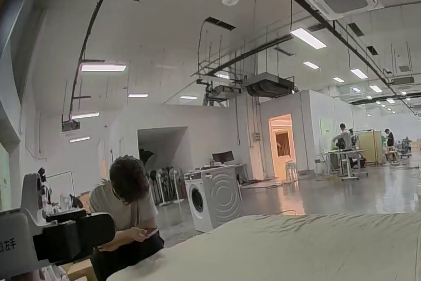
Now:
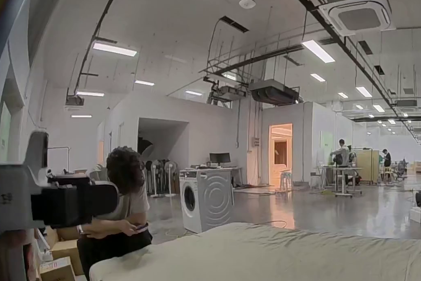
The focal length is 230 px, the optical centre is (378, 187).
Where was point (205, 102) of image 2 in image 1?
[201, 104]
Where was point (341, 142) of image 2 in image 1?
[342, 126]
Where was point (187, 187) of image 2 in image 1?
[194, 189]
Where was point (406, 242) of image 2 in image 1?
[415, 215]
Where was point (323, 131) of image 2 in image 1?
[323, 117]
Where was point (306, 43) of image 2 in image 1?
[294, 32]
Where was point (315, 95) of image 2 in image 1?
[310, 82]
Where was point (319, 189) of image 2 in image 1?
[325, 175]
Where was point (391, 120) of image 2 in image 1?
[390, 99]
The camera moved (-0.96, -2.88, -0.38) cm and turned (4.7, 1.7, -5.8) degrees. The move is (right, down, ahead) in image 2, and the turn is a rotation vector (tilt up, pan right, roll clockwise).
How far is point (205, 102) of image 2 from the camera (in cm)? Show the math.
In image 1: (201, 104)
Lens distortion: too large to triangulate
Depth ≈ 634.4 cm
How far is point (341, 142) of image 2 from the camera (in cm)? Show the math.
In image 1: (342, 126)
Lens distortion: small
Without the rotation = (342, 126) rotated by (-4.7, -1.7, 5.8) degrees = (341, 142)
Disparity in x = 341 - 341 = 0 px, too small to triangulate
Depth ≈ 755.1 cm
